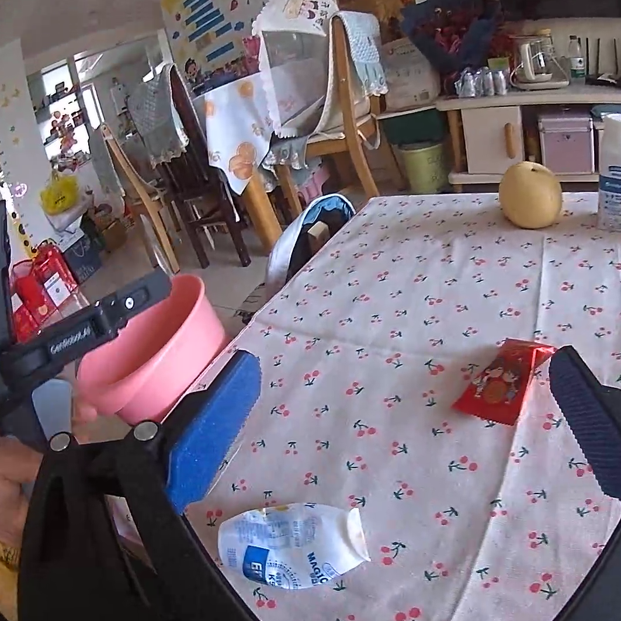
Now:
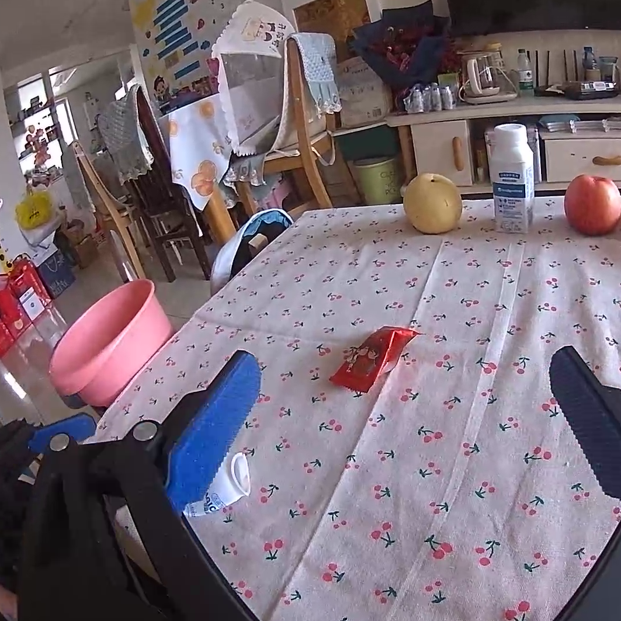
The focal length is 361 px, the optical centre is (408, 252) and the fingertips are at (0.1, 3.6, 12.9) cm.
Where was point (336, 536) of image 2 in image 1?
[487, 596]
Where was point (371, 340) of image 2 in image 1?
[505, 359]
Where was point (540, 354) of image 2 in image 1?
out of view
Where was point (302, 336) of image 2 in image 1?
[403, 349]
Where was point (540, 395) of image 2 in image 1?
out of view
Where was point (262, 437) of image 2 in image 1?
[373, 481]
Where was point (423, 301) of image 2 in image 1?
[543, 308]
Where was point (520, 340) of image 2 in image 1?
out of view
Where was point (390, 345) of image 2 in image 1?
[532, 365]
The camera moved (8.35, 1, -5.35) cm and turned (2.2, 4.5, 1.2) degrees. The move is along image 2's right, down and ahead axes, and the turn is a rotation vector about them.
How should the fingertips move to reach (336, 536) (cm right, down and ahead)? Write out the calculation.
Same point in image 1: (487, 596)
Lens distortion: too large to triangulate
Estimated depth ≈ 17.2 cm
Right of the camera ≈ -4.5 cm
Down from the camera ≈ 18.0 cm
From the fingertips = (right, down, depth) − fingertips = (-4.5, 18.0, 17.2) − (0.1, 3.6, 12.9) = (-4.6, 14.4, 4.3) cm
Would closing now pinch that exact spot? no
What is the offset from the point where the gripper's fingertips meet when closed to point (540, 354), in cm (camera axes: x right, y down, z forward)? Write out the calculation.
Same point in image 1: out of view, so can't triangulate
Estimated depth ≈ 27.7 cm
Right of the camera ≈ 11.0 cm
Down from the camera ≈ 8.5 cm
From the fingertips = (right, down, depth) − fingertips = (11.0, 8.5, 27.7) − (0.1, 3.6, 12.9) = (10.9, 4.9, 14.8) cm
Would closing now pinch that exact spot? no
